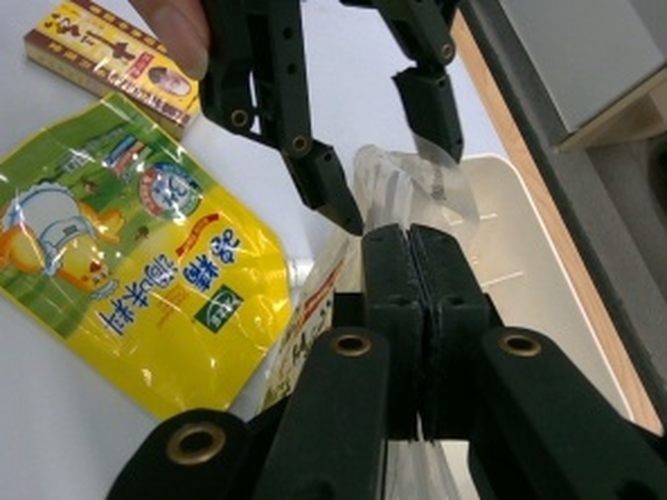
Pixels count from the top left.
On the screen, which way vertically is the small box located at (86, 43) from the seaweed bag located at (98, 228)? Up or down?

Up.

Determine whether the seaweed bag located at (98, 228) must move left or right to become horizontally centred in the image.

Right.

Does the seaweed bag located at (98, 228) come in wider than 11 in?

No.

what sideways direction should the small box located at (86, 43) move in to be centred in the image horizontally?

Right.

